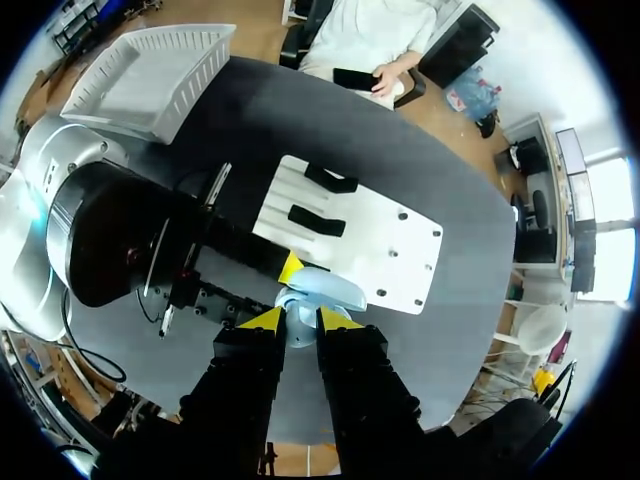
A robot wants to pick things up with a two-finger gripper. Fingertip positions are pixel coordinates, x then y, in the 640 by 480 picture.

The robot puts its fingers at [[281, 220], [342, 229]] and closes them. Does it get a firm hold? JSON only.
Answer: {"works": false, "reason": "blocked"}

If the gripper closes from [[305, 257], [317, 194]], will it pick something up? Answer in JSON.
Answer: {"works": false, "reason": "blocked"}

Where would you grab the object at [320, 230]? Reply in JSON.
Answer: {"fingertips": [[287, 200], [339, 241]]}

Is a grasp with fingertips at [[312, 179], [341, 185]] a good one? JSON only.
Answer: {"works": false, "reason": "too_narrow"}

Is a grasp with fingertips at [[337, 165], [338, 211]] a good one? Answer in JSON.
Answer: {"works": true}

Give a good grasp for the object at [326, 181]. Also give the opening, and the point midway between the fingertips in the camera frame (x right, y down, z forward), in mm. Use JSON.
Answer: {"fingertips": [[322, 195], [331, 169]], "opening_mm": 41, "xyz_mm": [25, -69, 280]}

